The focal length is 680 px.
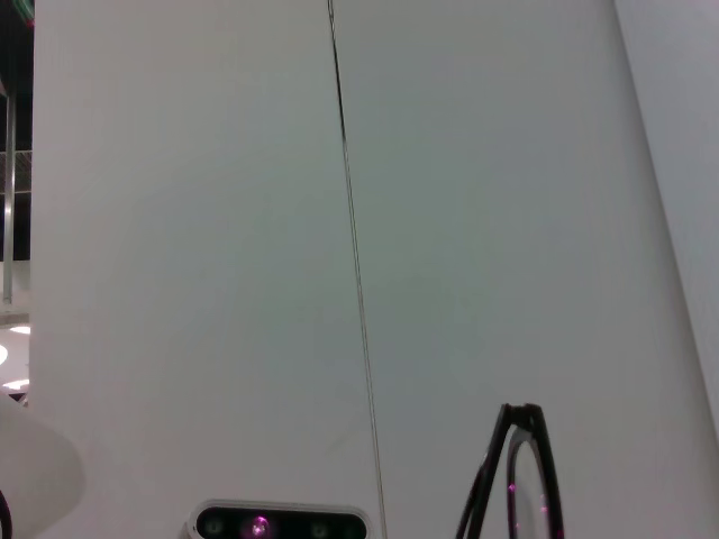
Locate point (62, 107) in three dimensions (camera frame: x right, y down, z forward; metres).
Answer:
(-0.308, -0.166, 0.695)

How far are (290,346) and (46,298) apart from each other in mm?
245

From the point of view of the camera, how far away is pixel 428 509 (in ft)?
2.261

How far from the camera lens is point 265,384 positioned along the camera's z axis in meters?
0.688

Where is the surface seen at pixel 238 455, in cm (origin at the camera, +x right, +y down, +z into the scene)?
(-12.7, 18.3, 67.9)

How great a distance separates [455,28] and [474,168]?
15.6 centimetres

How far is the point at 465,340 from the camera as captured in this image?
71.0 cm

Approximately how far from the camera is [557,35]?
755 mm

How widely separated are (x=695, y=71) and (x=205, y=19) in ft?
1.619

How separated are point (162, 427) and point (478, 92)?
478 millimetres

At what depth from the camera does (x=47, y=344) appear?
2.218 feet

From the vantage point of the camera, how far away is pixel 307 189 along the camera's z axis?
706 millimetres

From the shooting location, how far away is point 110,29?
2.314 ft

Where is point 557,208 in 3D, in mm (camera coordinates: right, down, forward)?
(205, -68, 734)

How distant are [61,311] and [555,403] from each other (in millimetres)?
510

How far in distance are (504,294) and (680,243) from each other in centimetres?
19.4

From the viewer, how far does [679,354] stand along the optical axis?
0.732m

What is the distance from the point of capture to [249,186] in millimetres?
702
